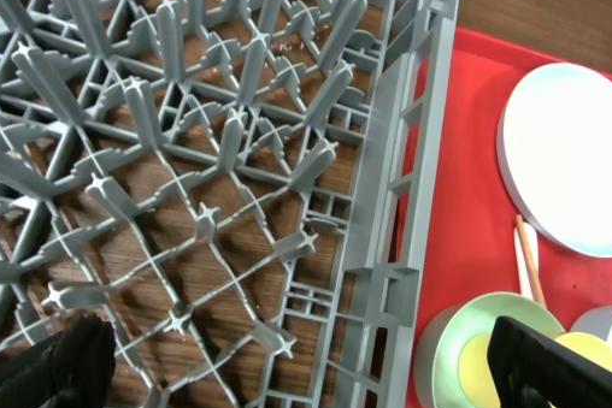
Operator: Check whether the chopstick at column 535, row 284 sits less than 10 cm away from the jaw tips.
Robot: No
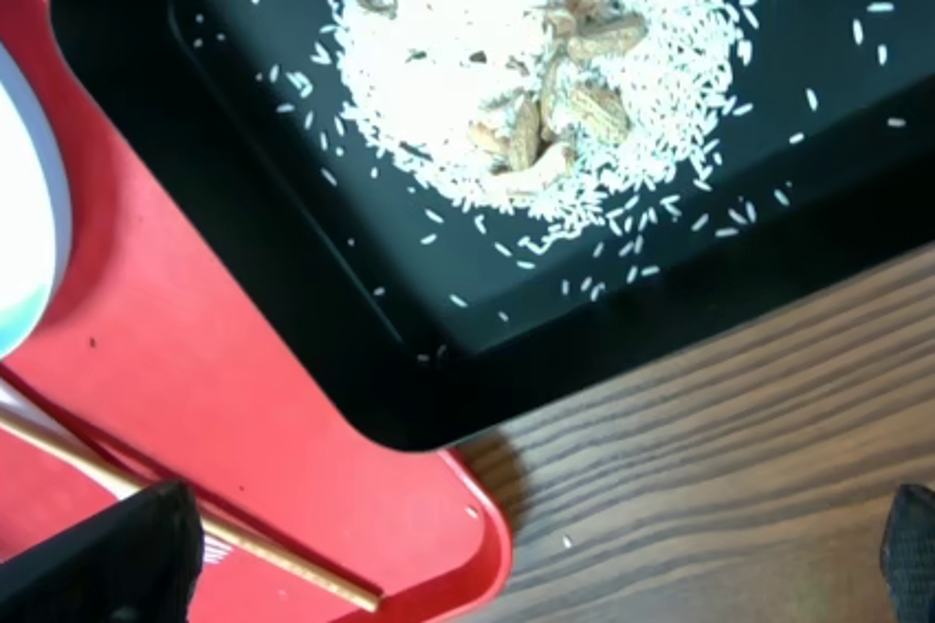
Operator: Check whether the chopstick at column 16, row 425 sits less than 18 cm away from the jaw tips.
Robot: No
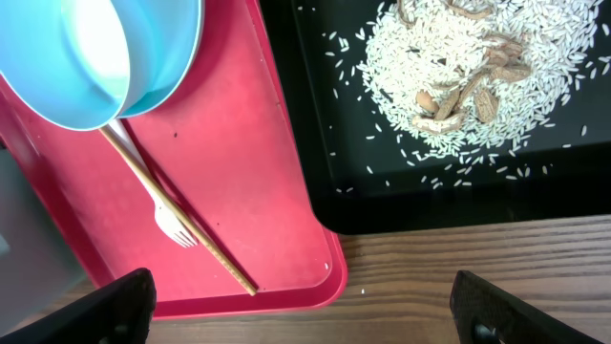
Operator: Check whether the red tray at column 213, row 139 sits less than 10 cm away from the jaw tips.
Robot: No
